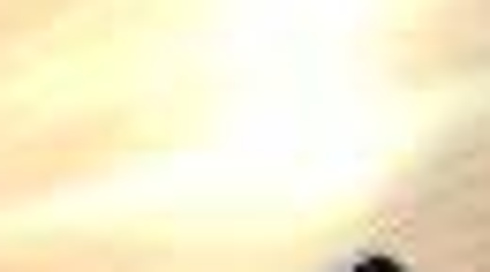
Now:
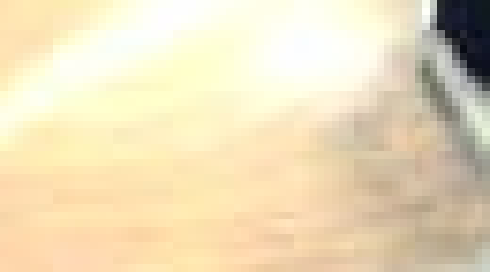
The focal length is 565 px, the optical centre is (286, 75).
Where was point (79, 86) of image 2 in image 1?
[194, 189]
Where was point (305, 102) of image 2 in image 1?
[362, 222]
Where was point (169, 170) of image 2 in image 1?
[260, 254]
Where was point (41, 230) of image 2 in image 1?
out of view
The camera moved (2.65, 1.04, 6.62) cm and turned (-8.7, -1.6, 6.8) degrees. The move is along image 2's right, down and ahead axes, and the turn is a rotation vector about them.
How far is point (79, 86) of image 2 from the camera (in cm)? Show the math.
In image 1: (194, 189)
Lens distortion: too large to triangulate
Estimated depth ≈ 13.1 cm
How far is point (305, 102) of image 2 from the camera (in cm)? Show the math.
In image 1: (362, 222)
Lens distortion: small
Corrected for the turn = (362, 222) rotated by (8.7, 1.6, -6.8) degrees = (387, 123)
Shift in x = 387 - 305 = 82 px
Pixels from centre = 387 - 286 = 101 px
Depth = (focal length * move right - pixels from centre * move ahead) / shift = (565 * 2.65 - 101 * 6.62) / 82 = (1497.25 - 668.62) / 82 = 828.63 / 82 = 10.1 cm
